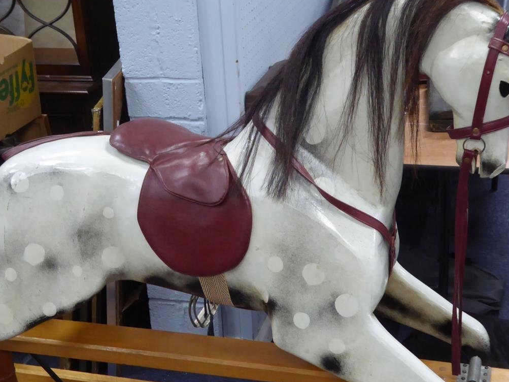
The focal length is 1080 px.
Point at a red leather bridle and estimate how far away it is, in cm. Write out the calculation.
Position in the image: (468, 161)
Edges: (453, 372), (505, 12)
Apparent span = √((505 − 453)² + (372 − 12)²) = 364 px
Real span ≈ 70.1 cm
Distance from the camera = focal length × real span ÷ apparent span = 1080 × 70.1 ÷ 364 = 208.0 cm
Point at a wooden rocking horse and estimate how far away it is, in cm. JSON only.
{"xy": [267, 205], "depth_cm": 221.3}
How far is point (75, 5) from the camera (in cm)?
339.8
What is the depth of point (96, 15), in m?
3.47
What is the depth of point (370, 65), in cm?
206.5
